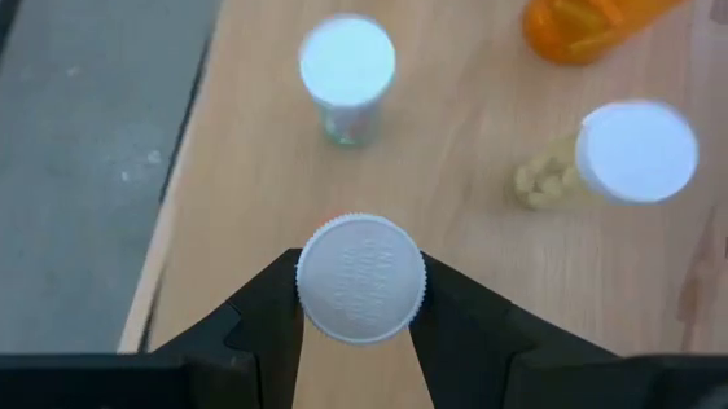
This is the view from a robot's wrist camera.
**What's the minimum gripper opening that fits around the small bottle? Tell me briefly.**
26 mm wide.

